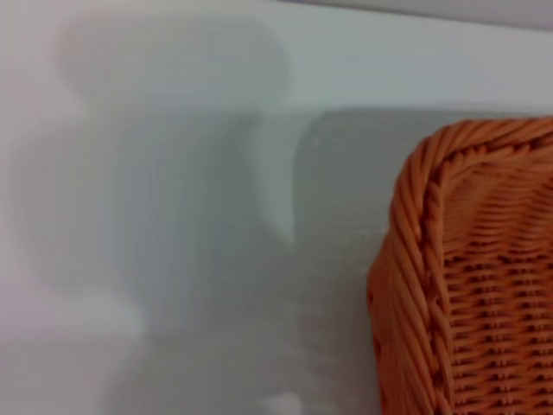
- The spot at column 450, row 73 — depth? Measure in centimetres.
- The estimated depth of the spot at column 450, row 73 from the camera is 31.1 cm.
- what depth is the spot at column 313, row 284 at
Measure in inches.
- The distance from the camera to the spot at column 313, row 284 is 10.2 in.
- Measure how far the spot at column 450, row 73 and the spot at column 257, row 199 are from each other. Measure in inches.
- Going straight from the spot at column 450, row 73 to the spot at column 257, row 199 covers 5.6 in.
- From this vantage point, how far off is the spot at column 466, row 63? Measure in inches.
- Measured from the camera, the spot at column 466, row 63 is 12.4 in away.
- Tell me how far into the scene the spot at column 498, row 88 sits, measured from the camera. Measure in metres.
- Looking through the camera, the spot at column 498, row 88 is about 0.319 m away.
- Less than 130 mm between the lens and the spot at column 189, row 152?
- No
